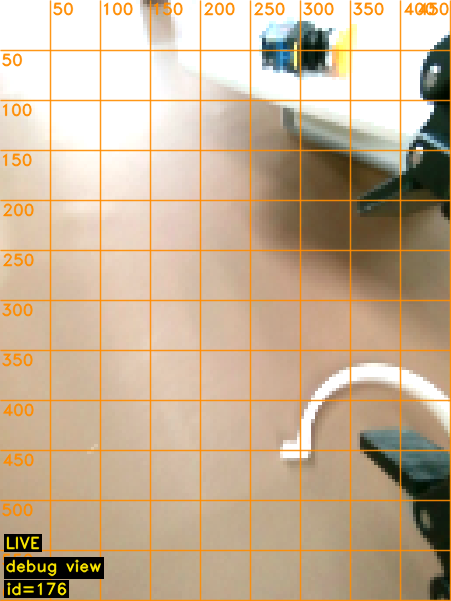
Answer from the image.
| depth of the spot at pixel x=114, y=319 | 46.0 cm |
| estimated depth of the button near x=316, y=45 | 34.3 cm |
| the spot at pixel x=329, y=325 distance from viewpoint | 43.3 cm |
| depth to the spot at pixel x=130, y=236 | 52.7 cm |
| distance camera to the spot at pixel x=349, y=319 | 43.4 cm |
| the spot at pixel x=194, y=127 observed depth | 64.1 cm |
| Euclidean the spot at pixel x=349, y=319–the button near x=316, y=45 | 28.8 cm |
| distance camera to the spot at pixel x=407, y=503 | 33.5 cm |
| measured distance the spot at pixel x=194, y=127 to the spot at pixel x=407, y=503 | 62.3 cm |
